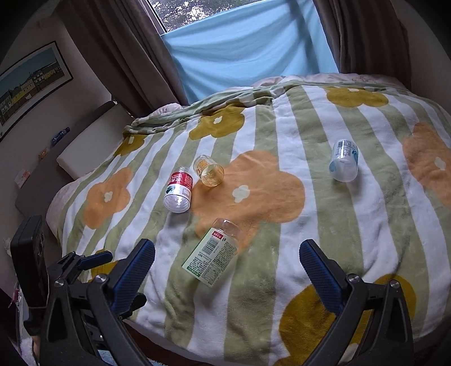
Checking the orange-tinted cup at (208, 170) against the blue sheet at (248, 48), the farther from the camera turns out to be the blue sheet.
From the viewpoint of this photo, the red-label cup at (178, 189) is 15 inches away.
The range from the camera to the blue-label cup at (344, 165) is 10 inches.
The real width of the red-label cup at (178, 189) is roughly 2 inches.
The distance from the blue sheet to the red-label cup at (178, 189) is 40 inches.
